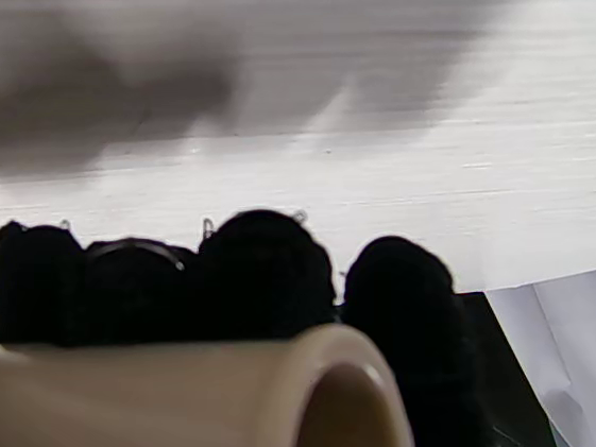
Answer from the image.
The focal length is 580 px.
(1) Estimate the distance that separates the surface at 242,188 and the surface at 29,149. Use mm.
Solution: 59 millimeters
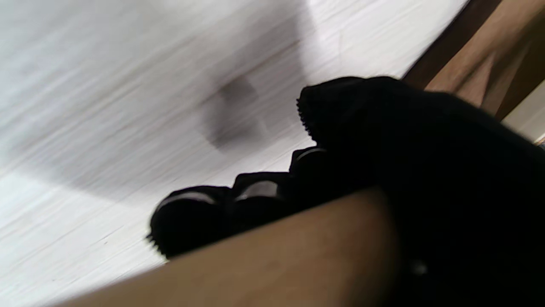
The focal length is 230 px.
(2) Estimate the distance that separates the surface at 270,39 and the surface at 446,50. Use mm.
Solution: 126 millimeters
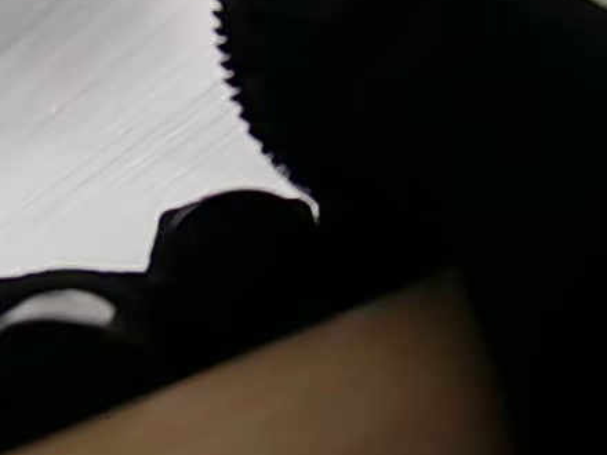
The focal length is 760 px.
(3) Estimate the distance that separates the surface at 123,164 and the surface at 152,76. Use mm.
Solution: 32 millimeters
